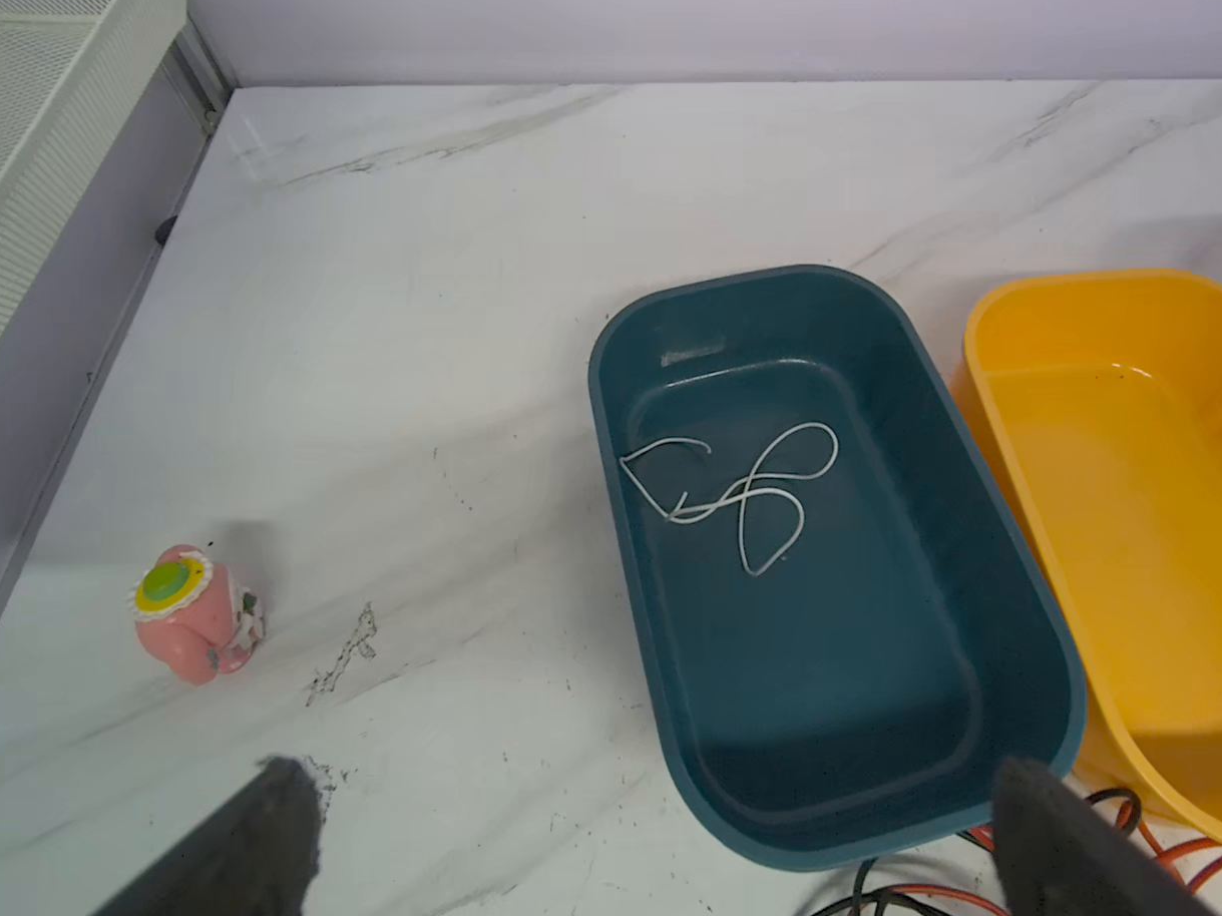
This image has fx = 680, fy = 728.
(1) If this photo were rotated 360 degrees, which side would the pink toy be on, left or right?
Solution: left
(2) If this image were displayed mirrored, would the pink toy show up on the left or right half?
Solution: right
